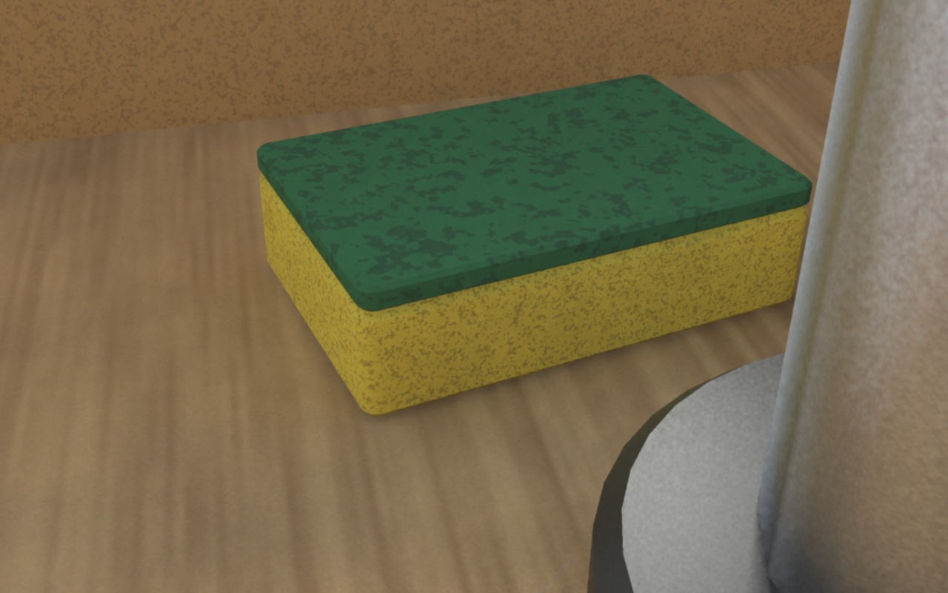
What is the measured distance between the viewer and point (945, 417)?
0.13m

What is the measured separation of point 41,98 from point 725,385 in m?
0.24

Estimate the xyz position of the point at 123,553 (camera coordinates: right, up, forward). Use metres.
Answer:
(-0.064, -0.047, 0.215)

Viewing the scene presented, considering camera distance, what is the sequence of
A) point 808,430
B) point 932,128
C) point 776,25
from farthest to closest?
point 776,25
point 808,430
point 932,128

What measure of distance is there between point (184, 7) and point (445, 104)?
0.09m

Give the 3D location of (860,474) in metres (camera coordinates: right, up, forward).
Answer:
(0.045, -0.021, 0.139)

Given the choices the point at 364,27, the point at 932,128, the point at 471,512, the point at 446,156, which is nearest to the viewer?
the point at 932,128

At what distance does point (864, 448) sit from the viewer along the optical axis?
137 mm

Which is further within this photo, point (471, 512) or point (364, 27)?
point (364, 27)

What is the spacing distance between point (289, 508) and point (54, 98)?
0.607 ft

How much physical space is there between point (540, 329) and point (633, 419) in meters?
0.03

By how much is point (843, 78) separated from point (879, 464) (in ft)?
0.15

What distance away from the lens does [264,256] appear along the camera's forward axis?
30.4 cm

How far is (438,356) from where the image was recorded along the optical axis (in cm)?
24.6

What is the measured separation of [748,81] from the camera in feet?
1.33

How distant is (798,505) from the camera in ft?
0.50

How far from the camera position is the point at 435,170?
272 millimetres

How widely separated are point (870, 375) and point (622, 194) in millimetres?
134

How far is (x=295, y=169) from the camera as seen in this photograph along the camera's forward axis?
0.27 m

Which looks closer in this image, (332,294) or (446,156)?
(332,294)

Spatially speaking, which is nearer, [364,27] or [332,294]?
[332,294]

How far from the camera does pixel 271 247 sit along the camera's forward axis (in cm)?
29.0

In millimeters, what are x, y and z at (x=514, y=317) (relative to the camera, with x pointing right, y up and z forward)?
(8, -4, 249)
